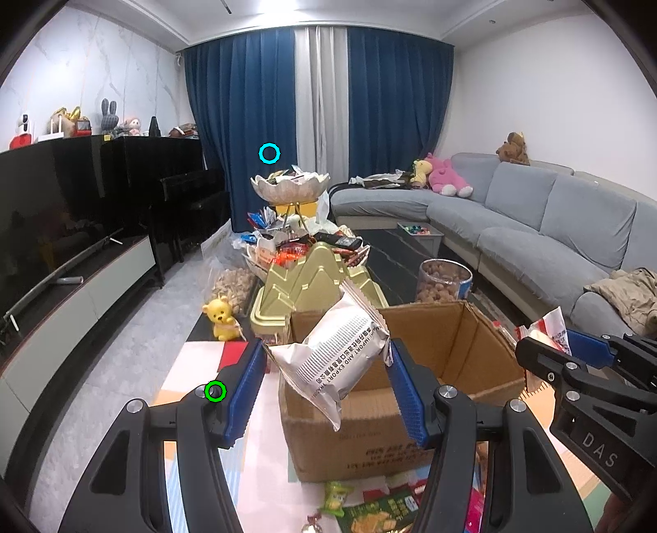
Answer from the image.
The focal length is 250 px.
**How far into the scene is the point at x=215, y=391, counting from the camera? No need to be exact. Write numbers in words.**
seven centimetres

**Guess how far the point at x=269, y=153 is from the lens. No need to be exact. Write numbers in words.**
two hundred twenty-seven centimetres

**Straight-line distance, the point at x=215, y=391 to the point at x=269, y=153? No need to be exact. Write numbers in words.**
two hundred sixty-one centimetres

